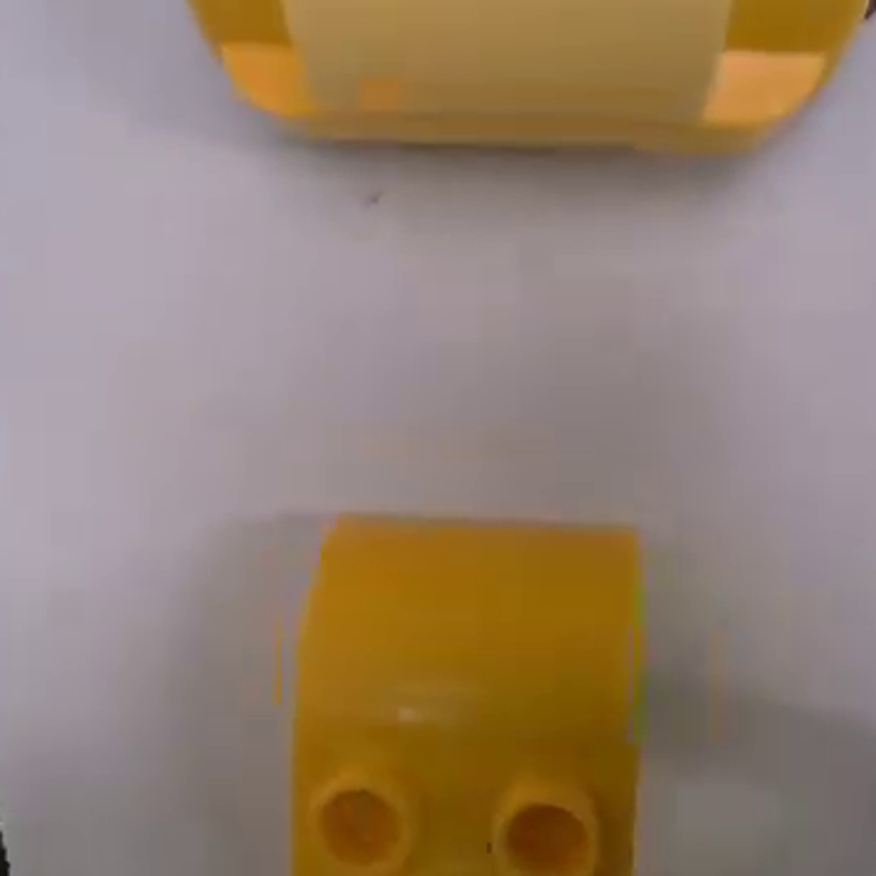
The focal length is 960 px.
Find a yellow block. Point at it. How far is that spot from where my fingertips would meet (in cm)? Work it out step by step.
Where the fingertips would meet: at (463, 825), depth ~ 9.5 cm
Yellow block: at (468, 654), depth ~ 8.4 cm
Forward = object depth - fingertip depth = 8.4 - 9.5 = -1.1 cm
Right of the fingertips ~ 0.0 cm
Down from the fingertips ~ -1.9 cm
Distance = sqrt(forward**2 + right**2 + down**2) = sqrt((-1.1)**2 + 0.0**2 + (-1.9)**2) = 2.2 cm
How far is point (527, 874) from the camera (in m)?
0.08
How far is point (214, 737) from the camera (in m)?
0.11
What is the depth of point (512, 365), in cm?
10.2
